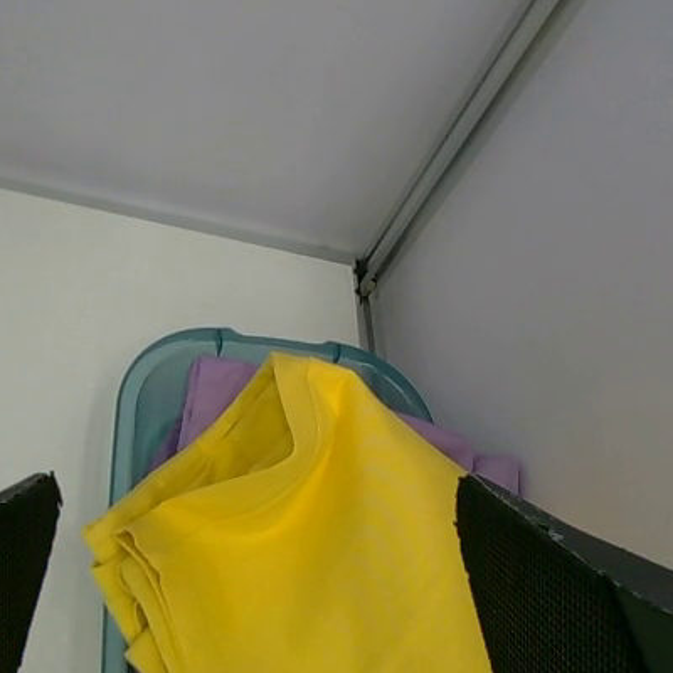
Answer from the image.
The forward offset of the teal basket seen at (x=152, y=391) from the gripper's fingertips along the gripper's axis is 233 millimeters.
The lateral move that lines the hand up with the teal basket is 81 millimeters left.
